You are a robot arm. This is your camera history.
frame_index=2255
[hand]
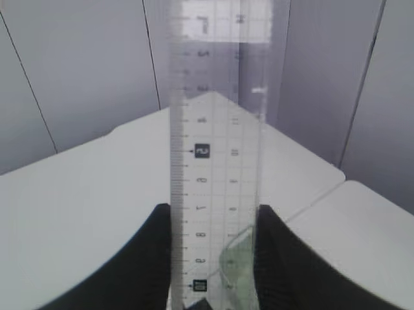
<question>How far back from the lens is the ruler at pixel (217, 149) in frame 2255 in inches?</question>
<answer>4.3</answer>
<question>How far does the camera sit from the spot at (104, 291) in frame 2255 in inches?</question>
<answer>2.7</answer>
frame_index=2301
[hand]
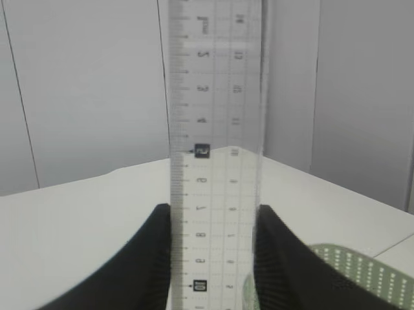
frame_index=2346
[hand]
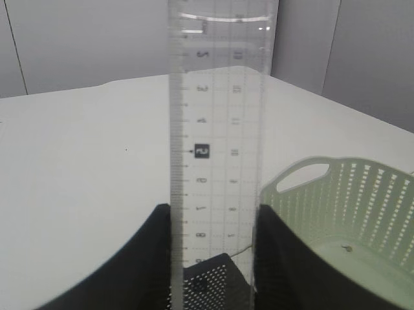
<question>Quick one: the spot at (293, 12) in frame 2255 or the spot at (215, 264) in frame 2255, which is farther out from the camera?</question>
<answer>spot at (293, 12) in frame 2255</answer>
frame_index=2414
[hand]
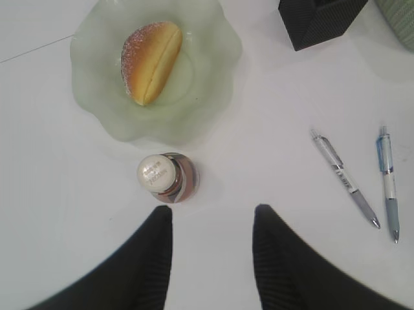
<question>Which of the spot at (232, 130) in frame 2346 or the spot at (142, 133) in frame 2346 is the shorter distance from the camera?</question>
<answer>spot at (232, 130) in frame 2346</answer>
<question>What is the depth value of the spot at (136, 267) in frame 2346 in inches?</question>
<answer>3.1</answer>
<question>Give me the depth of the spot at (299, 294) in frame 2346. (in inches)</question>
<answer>2.6</answer>
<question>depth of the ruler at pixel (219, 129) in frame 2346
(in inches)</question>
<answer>4.1</answer>
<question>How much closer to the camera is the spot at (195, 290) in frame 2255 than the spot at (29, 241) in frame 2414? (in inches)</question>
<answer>12.0</answer>
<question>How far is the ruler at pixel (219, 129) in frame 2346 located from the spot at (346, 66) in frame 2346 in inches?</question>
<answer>38.1</answer>
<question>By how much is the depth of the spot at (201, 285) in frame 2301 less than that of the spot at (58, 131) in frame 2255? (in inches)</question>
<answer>37.9</answer>
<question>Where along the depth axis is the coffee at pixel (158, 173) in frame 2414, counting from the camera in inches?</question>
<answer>10.5</answer>
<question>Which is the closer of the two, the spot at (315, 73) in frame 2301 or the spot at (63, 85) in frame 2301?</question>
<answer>spot at (63, 85) in frame 2301</answer>
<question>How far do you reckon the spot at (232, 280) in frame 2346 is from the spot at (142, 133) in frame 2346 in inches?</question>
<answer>17.5</answer>
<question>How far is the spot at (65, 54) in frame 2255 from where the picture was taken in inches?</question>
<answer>37.9</answer>
